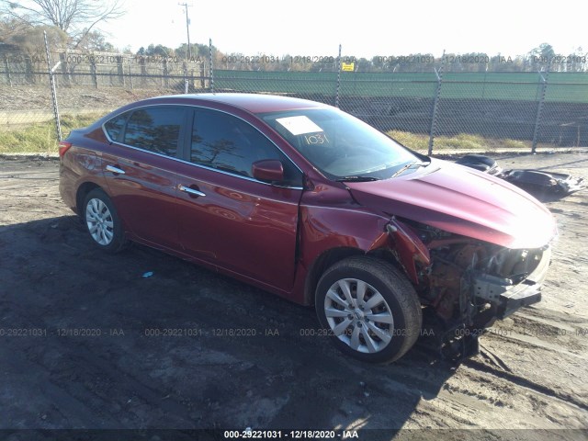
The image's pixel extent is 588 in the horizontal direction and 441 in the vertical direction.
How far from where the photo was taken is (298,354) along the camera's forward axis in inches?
134

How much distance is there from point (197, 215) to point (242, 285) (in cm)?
86

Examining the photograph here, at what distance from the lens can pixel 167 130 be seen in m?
4.48

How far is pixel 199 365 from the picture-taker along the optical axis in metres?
3.25

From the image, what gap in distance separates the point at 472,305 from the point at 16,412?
3.00m

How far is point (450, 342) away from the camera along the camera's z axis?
132 inches

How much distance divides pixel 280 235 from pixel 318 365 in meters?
1.02

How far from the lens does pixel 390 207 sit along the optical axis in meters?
3.20

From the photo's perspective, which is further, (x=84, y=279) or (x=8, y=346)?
(x=84, y=279)

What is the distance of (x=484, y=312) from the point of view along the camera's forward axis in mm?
3215

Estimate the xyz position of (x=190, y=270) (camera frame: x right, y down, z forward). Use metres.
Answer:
(-1.09, 0.53, 4.77)

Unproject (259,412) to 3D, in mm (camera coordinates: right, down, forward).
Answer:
(-214, 1192, 2811)

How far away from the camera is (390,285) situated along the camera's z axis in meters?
3.08

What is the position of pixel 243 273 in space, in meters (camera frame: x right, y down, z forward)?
(-0.44, 0.46, 3.95)

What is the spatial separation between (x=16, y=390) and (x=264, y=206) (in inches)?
83.3

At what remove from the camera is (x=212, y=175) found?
3971 mm

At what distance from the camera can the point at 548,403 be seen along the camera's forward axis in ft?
9.62

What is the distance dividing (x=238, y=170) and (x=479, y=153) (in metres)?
9.20

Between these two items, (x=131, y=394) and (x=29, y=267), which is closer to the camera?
(x=131, y=394)

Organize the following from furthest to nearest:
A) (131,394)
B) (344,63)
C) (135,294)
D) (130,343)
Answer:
(344,63) → (135,294) → (130,343) → (131,394)

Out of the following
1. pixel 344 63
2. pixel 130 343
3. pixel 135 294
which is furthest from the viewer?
pixel 344 63

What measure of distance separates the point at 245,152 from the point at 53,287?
91.2 inches

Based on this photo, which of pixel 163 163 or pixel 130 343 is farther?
pixel 163 163
